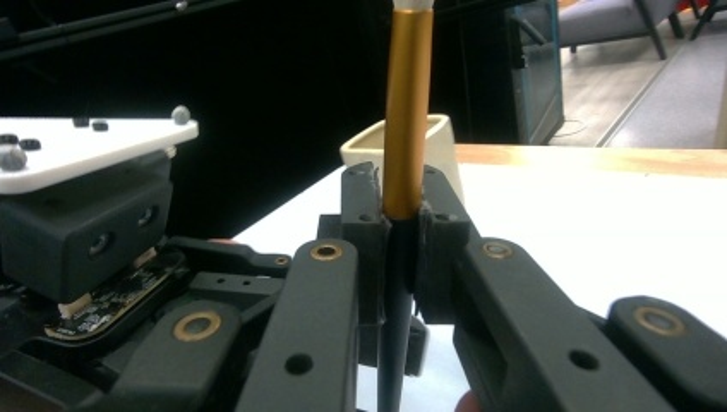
How far away does the point at 110,251 sit from the point where this was shot (centimeters)? Tell me briefly. About 11.0 centimeters.
If you stretched a string from the brush at pixel 407,112 straight to the point at 251,186, how long would it be (centimeters)? Tell me briefly. approx 109.4 centimeters
If you stretched a string from the point at 168,83 straight to the point at 237,60, how long would it be (centimeters)? Tell me briefly. Approximately 19.4 centimeters.
In this image, which is closer: the point at 486,345 or the point at 251,186? Answer in a sentence. That's the point at 486,345.
Could you tell me how far apart the point at 403,121 and the point at 597,163 really are (centimeters)? Tell me briefly. Roughly 43.5 centimeters.
